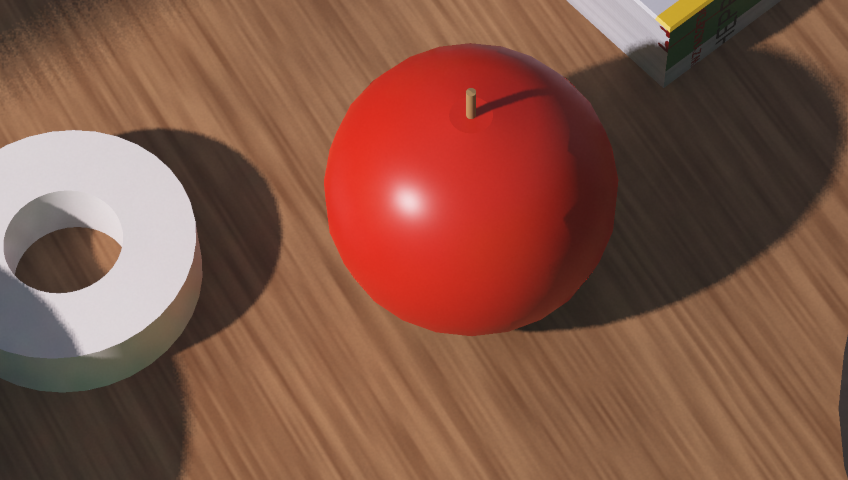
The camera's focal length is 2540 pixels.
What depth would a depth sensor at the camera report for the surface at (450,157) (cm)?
about 62.8 cm
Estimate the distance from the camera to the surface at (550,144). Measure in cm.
about 63.4 cm
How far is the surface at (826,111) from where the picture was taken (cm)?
about 71.7 cm
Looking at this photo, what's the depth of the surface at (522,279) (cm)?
about 63.5 cm
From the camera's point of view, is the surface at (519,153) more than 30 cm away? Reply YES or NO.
YES
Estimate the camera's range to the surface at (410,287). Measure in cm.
about 63.9 cm
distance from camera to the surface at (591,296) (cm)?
about 68.7 cm
